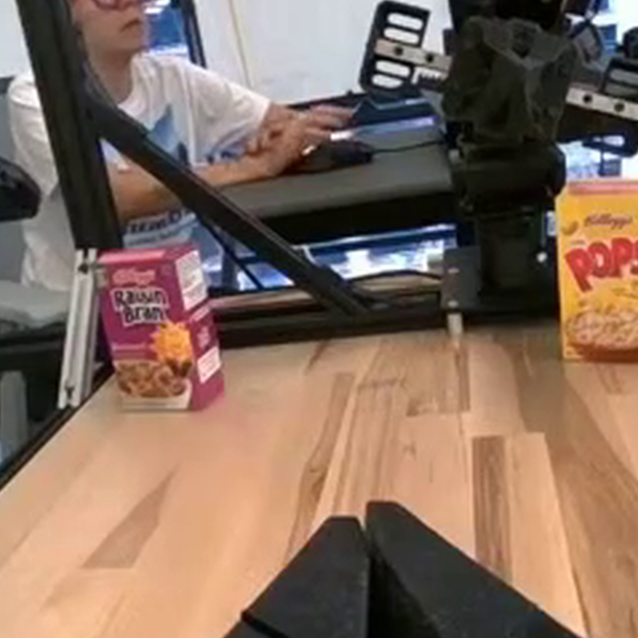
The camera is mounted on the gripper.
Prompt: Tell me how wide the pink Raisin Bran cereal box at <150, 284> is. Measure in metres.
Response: 0.081 m.

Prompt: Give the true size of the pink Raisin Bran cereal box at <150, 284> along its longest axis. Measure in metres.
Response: 0.125 m.

